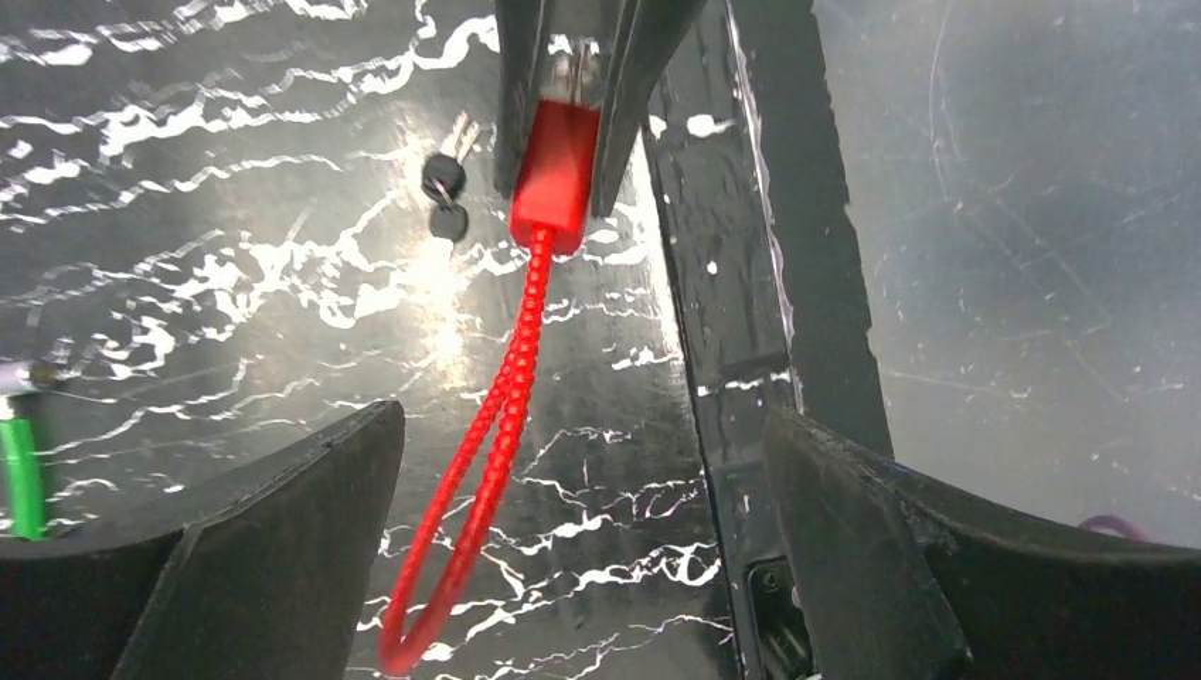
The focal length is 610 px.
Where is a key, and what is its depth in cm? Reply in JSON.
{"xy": [444, 176], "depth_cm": 37.1}
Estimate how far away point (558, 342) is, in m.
0.381
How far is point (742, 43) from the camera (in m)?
0.388
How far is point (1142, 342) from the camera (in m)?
0.398
